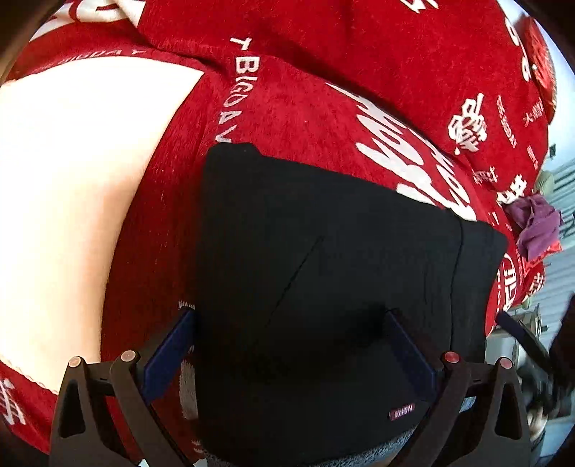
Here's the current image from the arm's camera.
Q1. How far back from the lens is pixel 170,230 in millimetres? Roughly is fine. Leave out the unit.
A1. 134

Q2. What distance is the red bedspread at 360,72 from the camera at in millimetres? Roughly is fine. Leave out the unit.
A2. 285

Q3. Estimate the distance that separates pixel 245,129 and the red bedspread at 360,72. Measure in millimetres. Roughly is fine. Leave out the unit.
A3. 260

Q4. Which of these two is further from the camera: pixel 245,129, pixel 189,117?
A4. pixel 245,129

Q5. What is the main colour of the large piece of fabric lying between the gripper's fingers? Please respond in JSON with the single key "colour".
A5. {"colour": "black"}

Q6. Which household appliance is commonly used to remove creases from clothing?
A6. An iron.

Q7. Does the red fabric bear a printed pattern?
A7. Yes, it does.

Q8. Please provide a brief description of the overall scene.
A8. A dark garment-like piece of fabric lies on red patterned bedding, with a pale cream item to its left. Dark gripper fingers with bluish pads extend into view from the lower edge, and a purple cloth is visible towards the right.

